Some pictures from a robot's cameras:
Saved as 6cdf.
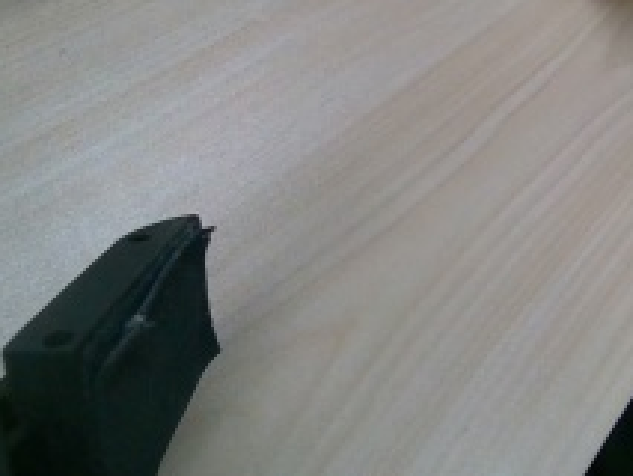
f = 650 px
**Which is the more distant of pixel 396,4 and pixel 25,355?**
pixel 396,4

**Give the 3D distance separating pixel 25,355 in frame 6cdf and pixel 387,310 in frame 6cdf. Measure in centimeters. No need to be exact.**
roughly 10 centimeters

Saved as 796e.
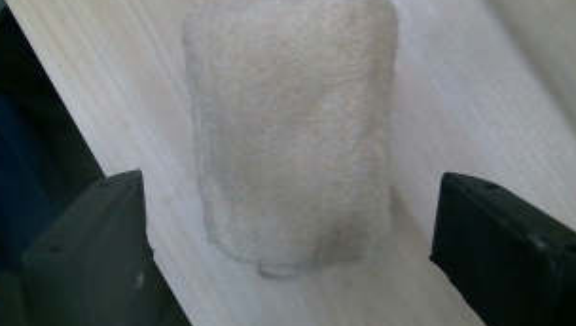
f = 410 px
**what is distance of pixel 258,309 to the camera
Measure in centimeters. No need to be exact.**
roughly 18 centimeters

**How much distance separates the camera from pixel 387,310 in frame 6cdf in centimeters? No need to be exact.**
roughly 16 centimeters

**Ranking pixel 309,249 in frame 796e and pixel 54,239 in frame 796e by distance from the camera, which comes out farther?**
pixel 309,249 in frame 796e

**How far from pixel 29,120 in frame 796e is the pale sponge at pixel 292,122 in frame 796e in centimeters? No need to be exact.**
roughly 24 centimeters

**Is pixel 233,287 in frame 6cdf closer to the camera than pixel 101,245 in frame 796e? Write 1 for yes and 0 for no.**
0

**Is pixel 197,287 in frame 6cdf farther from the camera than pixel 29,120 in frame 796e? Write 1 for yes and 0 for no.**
0

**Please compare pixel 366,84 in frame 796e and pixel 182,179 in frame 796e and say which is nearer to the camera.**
pixel 366,84 in frame 796e

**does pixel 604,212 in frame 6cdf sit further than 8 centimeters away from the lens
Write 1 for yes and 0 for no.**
1

